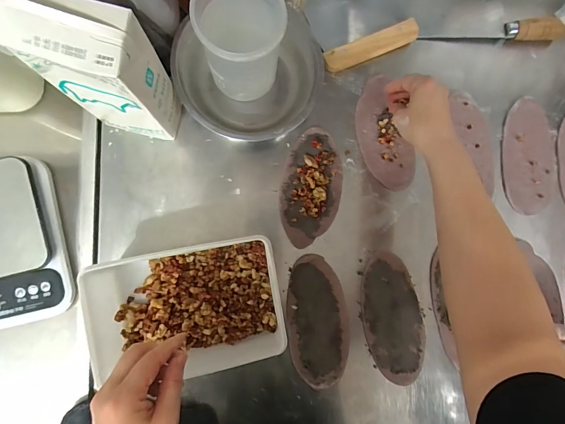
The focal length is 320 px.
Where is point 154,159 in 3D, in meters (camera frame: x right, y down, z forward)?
(-0.176, -0.073, 0.460)

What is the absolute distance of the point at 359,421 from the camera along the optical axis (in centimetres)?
47.6

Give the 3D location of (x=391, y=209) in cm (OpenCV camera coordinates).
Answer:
(16.6, -0.4, 48.2)

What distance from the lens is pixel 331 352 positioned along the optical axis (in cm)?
46.3

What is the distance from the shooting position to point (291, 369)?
0.46m

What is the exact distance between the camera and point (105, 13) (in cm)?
26.1

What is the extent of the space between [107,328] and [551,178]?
0.68m

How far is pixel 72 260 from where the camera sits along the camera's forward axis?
1.441 feet

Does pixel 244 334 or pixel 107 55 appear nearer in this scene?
pixel 107 55

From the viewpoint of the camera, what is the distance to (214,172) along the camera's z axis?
1.522ft

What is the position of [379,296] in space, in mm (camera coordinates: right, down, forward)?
(145, 125, 473)

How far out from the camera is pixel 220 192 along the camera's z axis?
1.530 feet

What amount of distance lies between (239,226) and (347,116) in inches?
8.95

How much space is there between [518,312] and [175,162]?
429mm

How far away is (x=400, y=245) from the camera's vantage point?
486 millimetres

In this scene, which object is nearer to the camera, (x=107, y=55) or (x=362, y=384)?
(x=107, y=55)

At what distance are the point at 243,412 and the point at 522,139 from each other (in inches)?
23.17

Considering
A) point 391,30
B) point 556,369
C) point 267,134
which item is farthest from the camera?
point 391,30

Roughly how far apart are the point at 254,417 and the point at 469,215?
392 mm

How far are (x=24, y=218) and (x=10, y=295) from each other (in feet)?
0.33

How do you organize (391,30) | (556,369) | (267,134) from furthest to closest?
1. (391,30)
2. (267,134)
3. (556,369)

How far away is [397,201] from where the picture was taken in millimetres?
480

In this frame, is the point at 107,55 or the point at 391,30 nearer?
the point at 107,55
